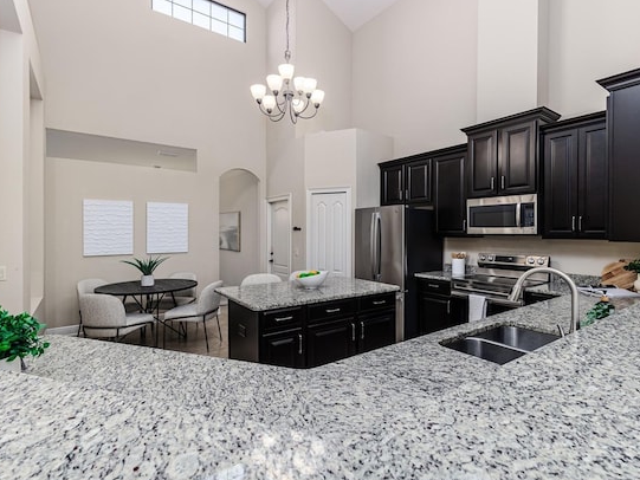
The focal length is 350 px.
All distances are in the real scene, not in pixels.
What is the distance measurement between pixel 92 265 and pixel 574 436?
5768mm

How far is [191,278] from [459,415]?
504 centimetres

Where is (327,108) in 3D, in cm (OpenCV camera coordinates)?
(13, -231, 614)

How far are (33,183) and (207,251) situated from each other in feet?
8.02

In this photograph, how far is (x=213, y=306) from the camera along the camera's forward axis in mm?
4189

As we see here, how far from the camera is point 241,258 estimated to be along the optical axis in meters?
7.33

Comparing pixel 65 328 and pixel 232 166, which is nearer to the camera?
pixel 65 328

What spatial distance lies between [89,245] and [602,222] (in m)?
6.11

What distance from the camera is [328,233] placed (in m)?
5.40

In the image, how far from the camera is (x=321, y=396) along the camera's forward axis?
1062 mm

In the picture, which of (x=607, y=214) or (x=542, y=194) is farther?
(x=542, y=194)

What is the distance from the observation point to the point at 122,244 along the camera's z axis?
5245 mm

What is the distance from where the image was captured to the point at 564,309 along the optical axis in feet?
6.91

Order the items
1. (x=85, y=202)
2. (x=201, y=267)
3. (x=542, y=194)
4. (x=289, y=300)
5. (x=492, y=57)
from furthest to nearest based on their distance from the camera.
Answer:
1. (x=201, y=267)
2. (x=85, y=202)
3. (x=492, y=57)
4. (x=542, y=194)
5. (x=289, y=300)

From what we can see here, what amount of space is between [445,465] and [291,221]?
551cm

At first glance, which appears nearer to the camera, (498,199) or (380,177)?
(498,199)

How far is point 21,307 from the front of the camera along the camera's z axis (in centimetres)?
295

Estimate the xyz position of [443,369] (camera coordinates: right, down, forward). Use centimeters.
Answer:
(47, 49, 133)

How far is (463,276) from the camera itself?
4151 millimetres

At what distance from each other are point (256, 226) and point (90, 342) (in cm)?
529

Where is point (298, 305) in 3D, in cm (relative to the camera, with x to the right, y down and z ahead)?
(-16, 48, 257)

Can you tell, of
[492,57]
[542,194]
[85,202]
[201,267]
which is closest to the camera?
[542,194]

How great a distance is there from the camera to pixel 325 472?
444mm
